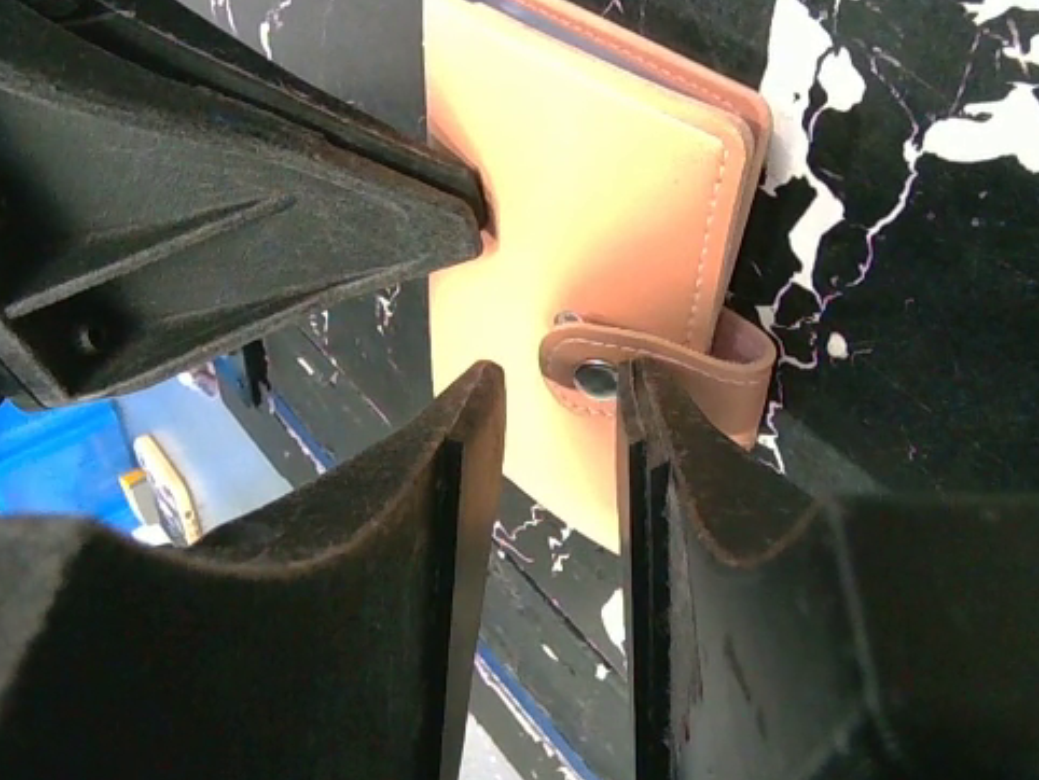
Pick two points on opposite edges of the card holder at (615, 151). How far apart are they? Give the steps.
Actual size ≈ 10.5 cm
Edge pixels: (596, 15), (606, 545)
Apparent size = √((606 - 596)² + (545 - 15)²) = 530 px
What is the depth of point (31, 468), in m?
0.72
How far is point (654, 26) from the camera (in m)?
0.14
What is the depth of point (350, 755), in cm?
6.3
